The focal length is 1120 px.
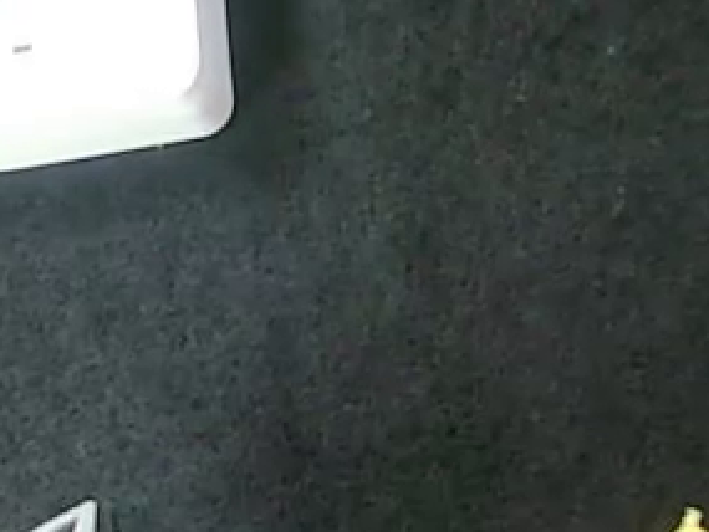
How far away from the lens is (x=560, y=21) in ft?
0.408

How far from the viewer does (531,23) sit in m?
0.125

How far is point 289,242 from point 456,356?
0.022 metres

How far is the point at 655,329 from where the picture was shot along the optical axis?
11.7 centimetres

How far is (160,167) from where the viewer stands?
13.0 centimetres

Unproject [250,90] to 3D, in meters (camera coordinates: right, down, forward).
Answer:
(-0.012, -0.020, 0.129)

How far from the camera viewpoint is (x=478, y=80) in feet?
0.410

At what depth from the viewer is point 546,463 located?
4.58 inches

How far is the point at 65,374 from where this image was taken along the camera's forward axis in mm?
128

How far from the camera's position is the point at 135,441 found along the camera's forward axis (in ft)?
0.409

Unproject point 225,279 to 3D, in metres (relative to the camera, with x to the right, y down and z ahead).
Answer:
(-0.014, 0.001, 0.126)

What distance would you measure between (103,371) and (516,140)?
5.2 centimetres

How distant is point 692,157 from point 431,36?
3.0cm

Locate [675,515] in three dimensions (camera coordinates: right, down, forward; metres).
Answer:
(0.031, 0.025, 0.114)

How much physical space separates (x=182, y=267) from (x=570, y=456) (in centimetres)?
4.7

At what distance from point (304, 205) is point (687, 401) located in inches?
1.74

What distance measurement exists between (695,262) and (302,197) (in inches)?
1.59

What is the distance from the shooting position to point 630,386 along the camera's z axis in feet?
0.382
